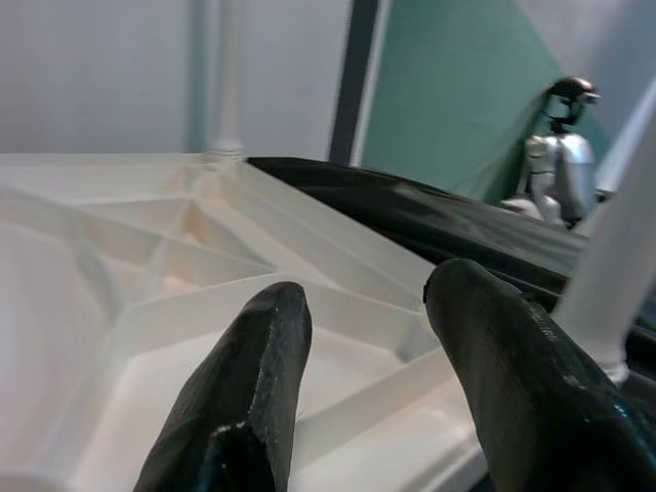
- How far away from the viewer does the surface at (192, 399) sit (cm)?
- 6.2 centimeters.
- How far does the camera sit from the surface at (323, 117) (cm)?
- Roughly 88.4 centimeters from the viewpoint.
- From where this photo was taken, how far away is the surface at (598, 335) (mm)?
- I'd say 255 millimeters.
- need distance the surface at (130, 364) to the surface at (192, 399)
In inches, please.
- ~7.4 inches
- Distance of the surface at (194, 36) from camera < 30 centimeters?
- No.
